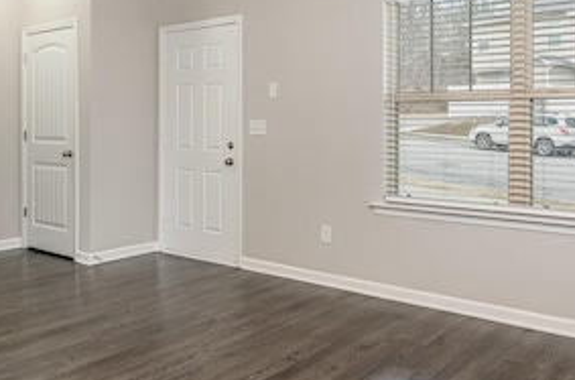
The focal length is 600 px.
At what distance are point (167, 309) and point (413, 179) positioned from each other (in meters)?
1.90

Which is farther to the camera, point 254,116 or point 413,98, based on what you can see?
point 254,116

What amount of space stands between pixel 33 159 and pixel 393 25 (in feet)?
12.2

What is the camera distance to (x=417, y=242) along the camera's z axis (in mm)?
4176

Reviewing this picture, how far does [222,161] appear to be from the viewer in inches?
208

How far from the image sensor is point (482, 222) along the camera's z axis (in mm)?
3880

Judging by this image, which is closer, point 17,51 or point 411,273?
point 411,273

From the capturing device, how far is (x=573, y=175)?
3.59 meters

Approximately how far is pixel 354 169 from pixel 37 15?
3.49 metres

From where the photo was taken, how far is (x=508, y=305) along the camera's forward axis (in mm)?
3814

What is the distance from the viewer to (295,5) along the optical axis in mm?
4637

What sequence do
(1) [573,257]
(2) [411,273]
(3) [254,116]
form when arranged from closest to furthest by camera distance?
(1) [573,257] → (2) [411,273] → (3) [254,116]

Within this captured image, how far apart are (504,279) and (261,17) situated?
2.72 m

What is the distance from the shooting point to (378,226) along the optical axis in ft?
14.3

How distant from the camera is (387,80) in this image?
4.21 m

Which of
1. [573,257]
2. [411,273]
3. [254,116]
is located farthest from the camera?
[254,116]

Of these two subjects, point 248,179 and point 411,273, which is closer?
point 411,273

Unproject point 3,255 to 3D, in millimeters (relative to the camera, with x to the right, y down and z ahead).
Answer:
(-2670, 592, 5707)

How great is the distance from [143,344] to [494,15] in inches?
115

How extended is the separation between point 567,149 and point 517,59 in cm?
62

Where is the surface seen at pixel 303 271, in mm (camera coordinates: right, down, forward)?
(127, 622, 4808)

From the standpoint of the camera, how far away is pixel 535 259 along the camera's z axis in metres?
3.69

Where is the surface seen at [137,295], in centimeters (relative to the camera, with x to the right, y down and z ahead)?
(-108, 74, 439)
